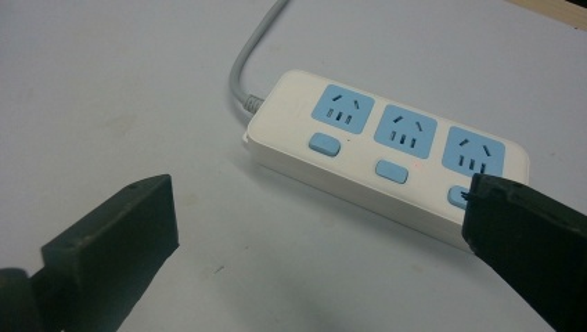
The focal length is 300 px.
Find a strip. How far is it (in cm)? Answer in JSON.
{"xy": [388, 151], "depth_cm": 18.2}
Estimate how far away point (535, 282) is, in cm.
7.2
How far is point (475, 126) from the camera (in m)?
0.23
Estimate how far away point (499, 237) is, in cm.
8.0
